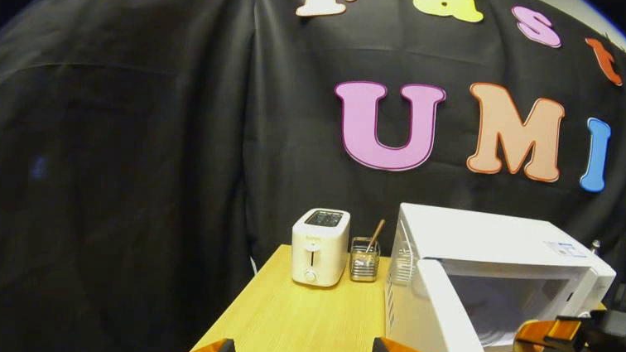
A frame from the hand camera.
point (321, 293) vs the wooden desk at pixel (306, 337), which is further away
Point (321, 293).
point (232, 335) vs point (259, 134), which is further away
Point (259, 134).
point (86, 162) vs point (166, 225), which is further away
Point (166, 225).
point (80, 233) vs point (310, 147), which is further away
Point (310, 147).
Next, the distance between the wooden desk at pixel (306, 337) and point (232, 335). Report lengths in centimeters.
13.9 cm.
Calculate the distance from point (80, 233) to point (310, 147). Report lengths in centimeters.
66.1 cm.
